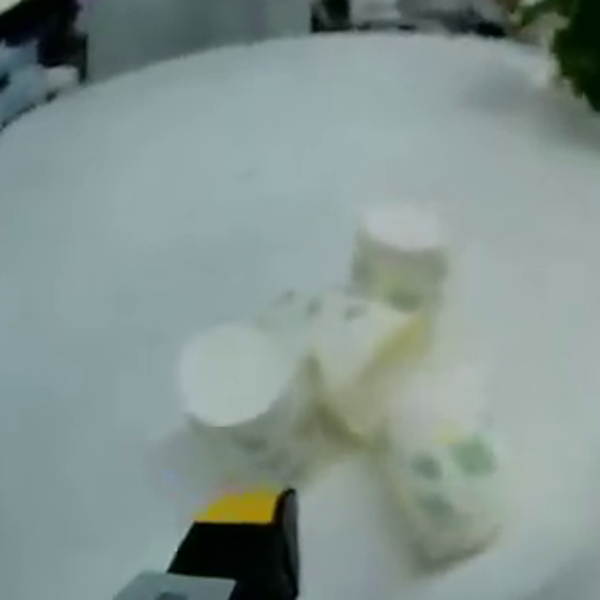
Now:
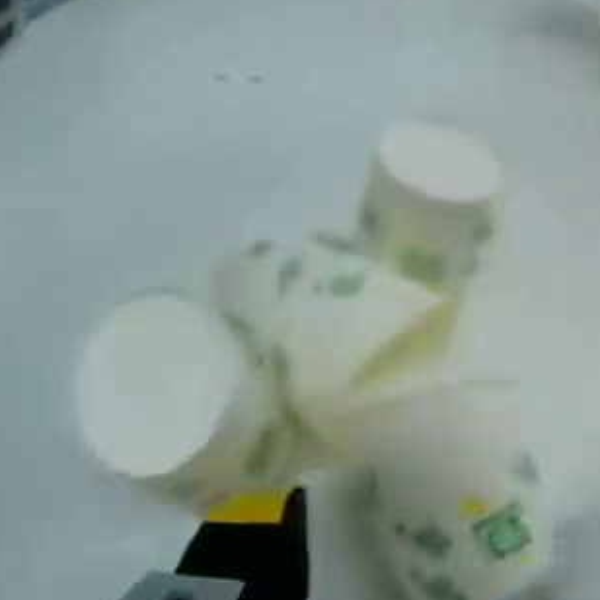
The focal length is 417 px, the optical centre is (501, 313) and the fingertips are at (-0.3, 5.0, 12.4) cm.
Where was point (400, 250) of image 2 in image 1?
[387, 290]
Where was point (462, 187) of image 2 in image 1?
[420, 241]
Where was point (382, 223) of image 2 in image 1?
[372, 272]
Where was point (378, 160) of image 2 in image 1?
[365, 228]
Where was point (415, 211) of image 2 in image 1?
[393, 261]
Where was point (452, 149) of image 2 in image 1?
[415, 215]
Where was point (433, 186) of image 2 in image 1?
[401, 241]
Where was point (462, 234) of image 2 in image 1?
[428, 273]
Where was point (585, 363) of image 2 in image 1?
[540, 361]
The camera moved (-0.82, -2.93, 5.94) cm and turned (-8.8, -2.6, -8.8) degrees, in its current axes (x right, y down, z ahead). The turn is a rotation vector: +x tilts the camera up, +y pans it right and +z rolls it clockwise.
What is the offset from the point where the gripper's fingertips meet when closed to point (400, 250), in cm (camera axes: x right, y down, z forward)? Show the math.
Match in image 1: (387, 290)
Lens distortion: small
Without the rotation = (387, 290) rotated by (8.8, 2.6, 8.8) degrees = (414, 209)
Shift in y = 209 - 250 = -41 px
Pixels from centre = 209 - 313 = -104 px
Depth = (focal length * move down - pixels from centre * move ahead) / shift = (417 * (-2.93) - (-104) * 5.94) / (-41) = (-1221.81 - (-617.76)) / (-41) = -604.05 / (-41) = 14.7 cm
Right of the camera ~ -3.7 cm
Down from the camera ~ -2.3 cm
Offset = (right, down, depth) - fingertips = (-3.7, -2.3, 14.7) - (-0.3, 5.0, 12.4) = (-3.4, -7.3, 2.3) cm
Is that point where the fingertips would close? no
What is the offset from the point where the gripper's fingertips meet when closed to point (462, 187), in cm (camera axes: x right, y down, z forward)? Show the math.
Match in image 1: (420, 241)
Lens distortion: small
Without the rotation = (420, 241) rotated by (8.8, 2.6, 8.8) degrees = (454, 163)
Shift in y = 163 - 187 = -24 px
Pixels from centre = 163 - 313 = -150 px
Depth = (focal length * move down - pixels from centre * move ahead) / shift = (417 * (-2.93) - (-150) * 5.94) / (-24) = (-1221.81 - (-891)) / (-24) = -330.81 / (-24) = 13.8 cm
Right of the camera ~ -1.3 cm
Down from the camera ~ -4.3 cm
Offset = (right, down, depth) - fingertips = (-1.3, -4.3, 13.8) - (-0.3, 5.0, 12.4) = (-1.0, -9.3, 1.4) cm
Is that point where the fingertips would close? no
